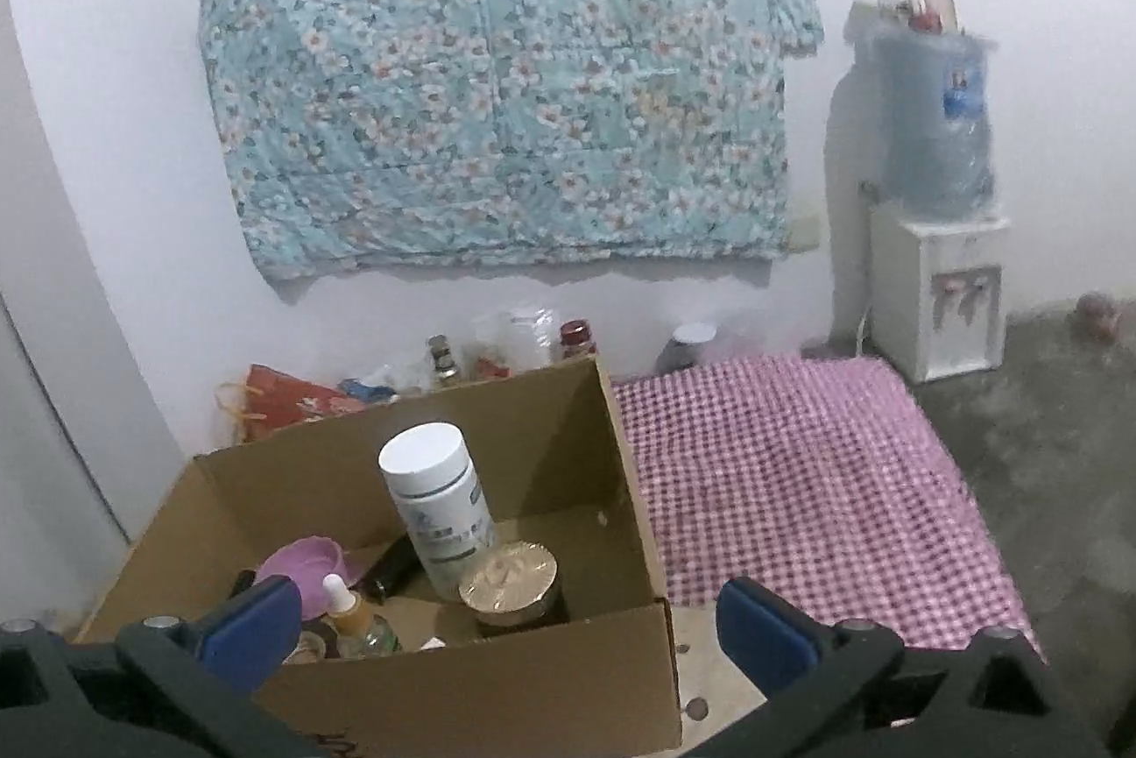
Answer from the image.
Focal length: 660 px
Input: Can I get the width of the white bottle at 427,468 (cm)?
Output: 4.7 cm
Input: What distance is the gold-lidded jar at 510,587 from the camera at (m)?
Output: About 0.350 m from the camera.
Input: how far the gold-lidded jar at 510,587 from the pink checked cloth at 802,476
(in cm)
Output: The distance is about 21.1 cm.
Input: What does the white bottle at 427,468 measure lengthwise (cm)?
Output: 8.4 cm.
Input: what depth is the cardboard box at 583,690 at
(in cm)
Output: Depth: 24.6 cm.
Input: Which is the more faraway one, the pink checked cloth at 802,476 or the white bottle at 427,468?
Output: The pink checked cloth is the farther one.
